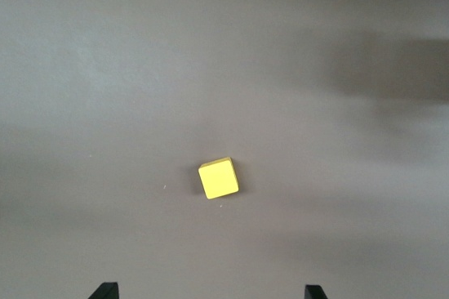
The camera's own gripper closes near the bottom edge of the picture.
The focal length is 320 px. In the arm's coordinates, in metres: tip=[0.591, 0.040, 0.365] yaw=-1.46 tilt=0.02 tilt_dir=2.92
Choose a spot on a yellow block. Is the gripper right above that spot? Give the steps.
Yellow block: pixel (218, 174)
Going straight down, the gripper lands at: (227, 188)
Error right in the image ≈ -0.014 m
Error up in the image ≈ 0.022 m
Image right, in the arm's axes = (cos(yaw), sin(yaw)) = (cos(-1.46), sin(-1.46)) = (0.111, -0.994)
Image up, in the arm's axes = (-sin(yaw), cos(yaw)) = (0.994, 0.111)
Move = error right * image right + error up * image up = -0.014 * (0.111, -0.994) + 0.022 * (0.994, 0.111) = (0.020, 0.016) m
Target = tip + move = (0.591, 0.040) + (0.020, 0.016) = (0.611, 0.056) m
Distance to move = sqrt(0.020^2 + 0.016^2) = 0.026 m
Lined up (within 0.02 m)? 0.026 >= 0.02, so no
